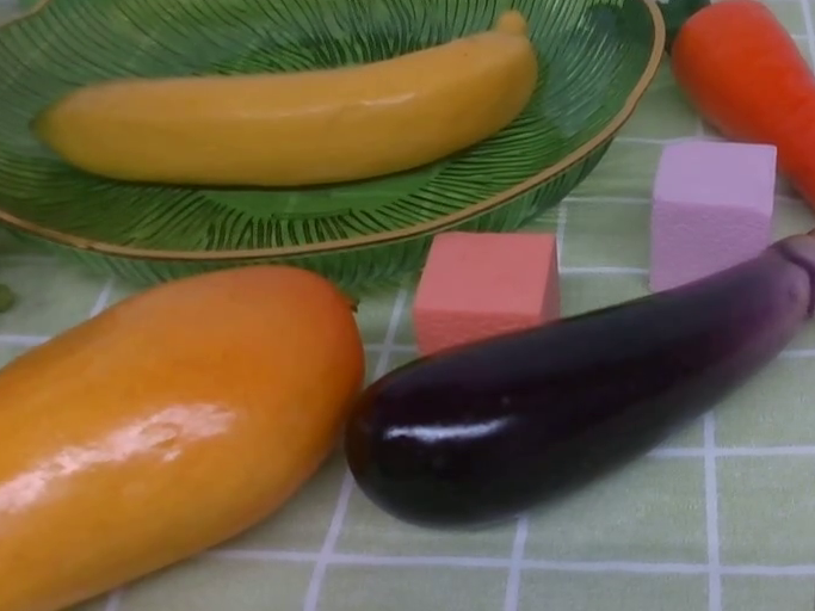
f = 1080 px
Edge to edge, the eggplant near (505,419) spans 38 mm.
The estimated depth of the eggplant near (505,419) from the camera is 245 mm.
